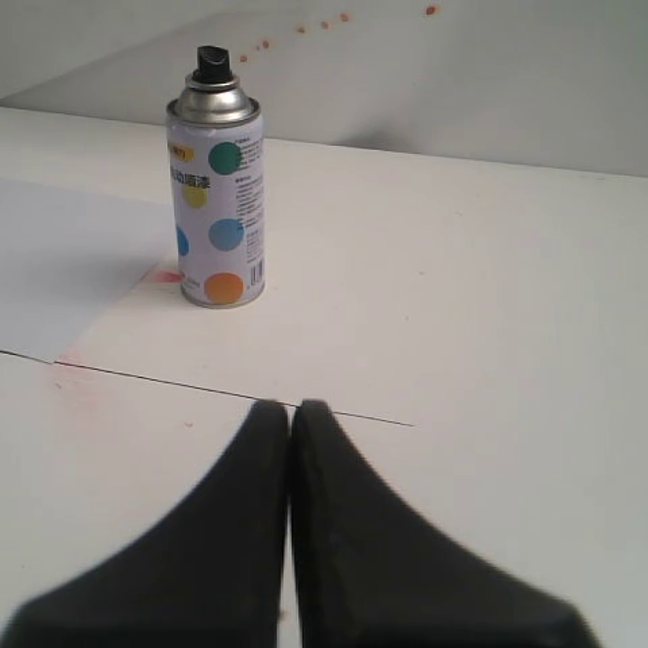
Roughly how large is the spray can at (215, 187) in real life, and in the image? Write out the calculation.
Real span ≈ 16.8 cm
Opposite edges: (214, 47), (217, 306)
Apparent span = sqrt((217 - 214)^2 + (306 - 47)^2) = 259 px
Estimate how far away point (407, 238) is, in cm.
55.2
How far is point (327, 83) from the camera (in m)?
0.69
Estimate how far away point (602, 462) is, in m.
0.35
